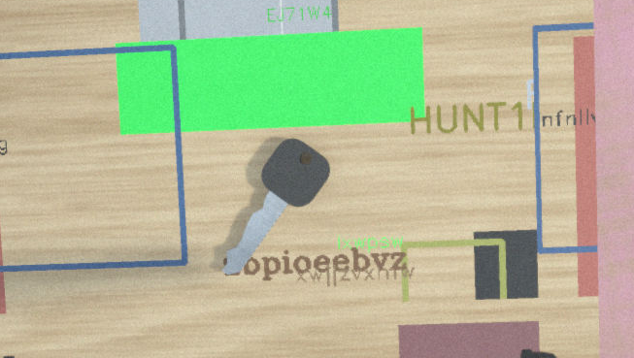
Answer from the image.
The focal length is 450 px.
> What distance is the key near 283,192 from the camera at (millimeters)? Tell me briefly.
Depth: 141 mm.
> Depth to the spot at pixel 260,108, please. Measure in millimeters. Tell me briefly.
Roughly 144 mm from the viewpoint.
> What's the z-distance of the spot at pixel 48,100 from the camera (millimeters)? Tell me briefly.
Looks like 149 mm.
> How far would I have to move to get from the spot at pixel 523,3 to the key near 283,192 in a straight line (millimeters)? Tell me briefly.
95 mm
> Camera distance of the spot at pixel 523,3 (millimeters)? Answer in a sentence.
Its depth is about 138 mm.
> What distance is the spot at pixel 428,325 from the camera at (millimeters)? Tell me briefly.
142 mm.
